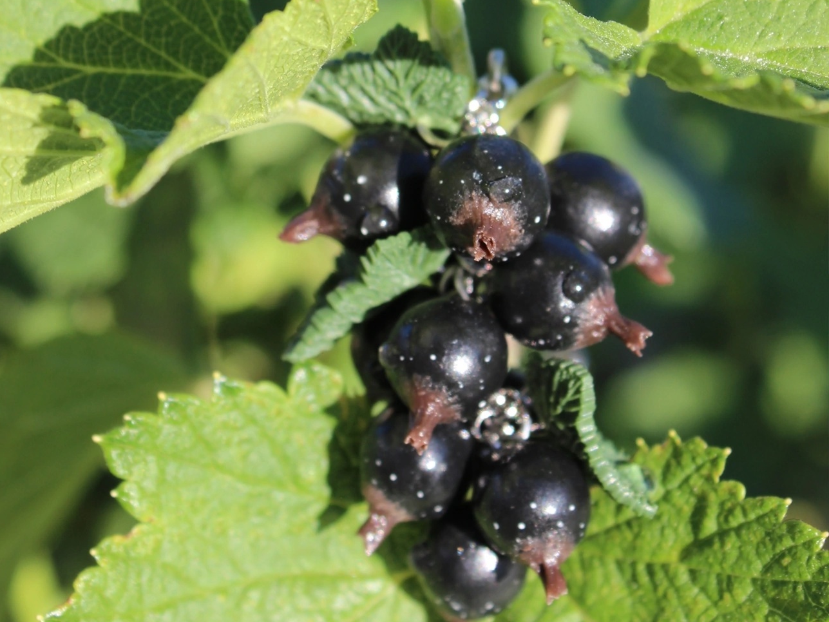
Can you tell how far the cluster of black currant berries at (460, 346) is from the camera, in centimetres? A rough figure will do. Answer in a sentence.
The camera sees the cluster of black currant berries at (460, 346) at a depth of 17 centimeters.
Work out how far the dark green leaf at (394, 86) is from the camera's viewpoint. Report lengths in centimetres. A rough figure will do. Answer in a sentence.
The distance from the camera to the dark green leaf at (394, 86) comes out to 18 centimeters.
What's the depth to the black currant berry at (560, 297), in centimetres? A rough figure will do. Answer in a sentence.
The estimated depth of the black currant berry at (560, 297) from the camera is 17 centimeters.
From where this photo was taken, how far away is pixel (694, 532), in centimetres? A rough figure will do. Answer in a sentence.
Looking through the camera, pixel (694, 532) is about 18 centimeters away.
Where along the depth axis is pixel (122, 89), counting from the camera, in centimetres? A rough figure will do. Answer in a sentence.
The scene depth at pixel (122, 89) is 18 centimeters.
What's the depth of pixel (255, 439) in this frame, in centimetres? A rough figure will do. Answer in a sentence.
In camera coordinates, pixel (255, 439) has a depth of 18 centimeters.
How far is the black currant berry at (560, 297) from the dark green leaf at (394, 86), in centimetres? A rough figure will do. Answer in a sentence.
distance from the black currant berry at (560, 297) to the dark green leaf at (394, 86) is roughly 3 centimeters
